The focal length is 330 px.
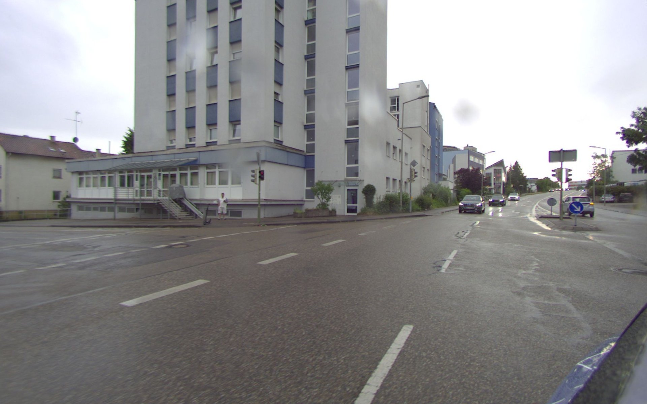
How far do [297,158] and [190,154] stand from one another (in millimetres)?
8201

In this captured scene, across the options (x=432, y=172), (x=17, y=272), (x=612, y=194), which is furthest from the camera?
(x=612, y=194)

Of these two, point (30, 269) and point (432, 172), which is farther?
point (432, 172)

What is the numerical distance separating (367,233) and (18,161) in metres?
47.7

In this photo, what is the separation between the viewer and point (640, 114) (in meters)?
32.2

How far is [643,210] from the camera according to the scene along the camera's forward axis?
1281 inches

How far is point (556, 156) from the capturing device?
20.3m

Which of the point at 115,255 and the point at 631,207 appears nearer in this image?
the point at 115,255

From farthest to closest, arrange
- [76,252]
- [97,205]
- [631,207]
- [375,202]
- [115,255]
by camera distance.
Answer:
[631,207] > [97,205] > [375,202] > [76,252] > [115,255]

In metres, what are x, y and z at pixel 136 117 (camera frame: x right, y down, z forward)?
(-15.88, -6.72, 29.03)

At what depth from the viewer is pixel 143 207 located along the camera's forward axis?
29071 millimetres

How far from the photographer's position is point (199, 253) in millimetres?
8343

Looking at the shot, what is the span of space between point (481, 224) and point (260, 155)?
40.4 feet

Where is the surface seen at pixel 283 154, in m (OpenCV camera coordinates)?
(-2.58, -3.08, 24.45)

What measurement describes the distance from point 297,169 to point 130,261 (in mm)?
19264

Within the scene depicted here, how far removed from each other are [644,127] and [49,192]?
67.0 m

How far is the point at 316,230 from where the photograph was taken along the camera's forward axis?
13.7 m

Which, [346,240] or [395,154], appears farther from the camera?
[395,154]

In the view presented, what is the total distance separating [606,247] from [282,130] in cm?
1958

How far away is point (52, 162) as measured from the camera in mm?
43611

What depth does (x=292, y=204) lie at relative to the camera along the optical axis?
85.7 ft

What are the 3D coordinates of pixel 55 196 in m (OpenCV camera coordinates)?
(-34.94, -0.17, 44.37)

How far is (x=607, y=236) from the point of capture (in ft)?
40.6
